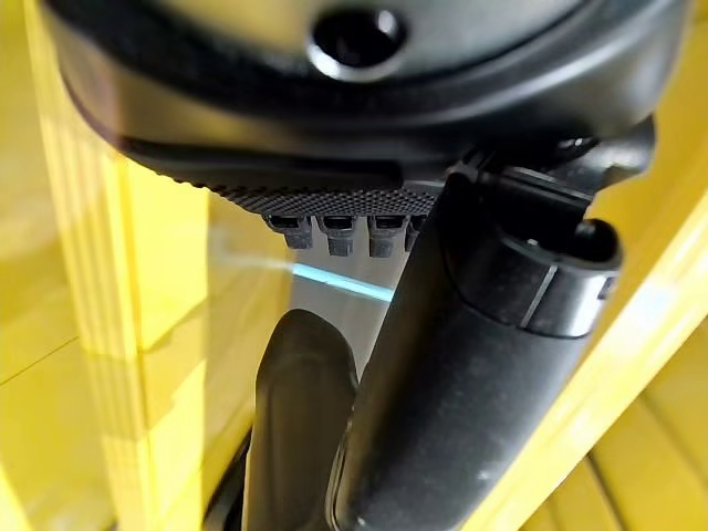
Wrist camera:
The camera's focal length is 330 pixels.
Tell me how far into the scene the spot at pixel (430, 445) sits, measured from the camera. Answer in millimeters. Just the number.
76
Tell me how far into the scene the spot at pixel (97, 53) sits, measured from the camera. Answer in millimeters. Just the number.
48
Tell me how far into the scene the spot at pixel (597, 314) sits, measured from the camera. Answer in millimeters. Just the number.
60
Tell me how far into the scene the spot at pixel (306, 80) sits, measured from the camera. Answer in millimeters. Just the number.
49
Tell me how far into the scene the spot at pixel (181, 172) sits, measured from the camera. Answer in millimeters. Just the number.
70
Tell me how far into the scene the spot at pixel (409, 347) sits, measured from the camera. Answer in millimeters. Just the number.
71
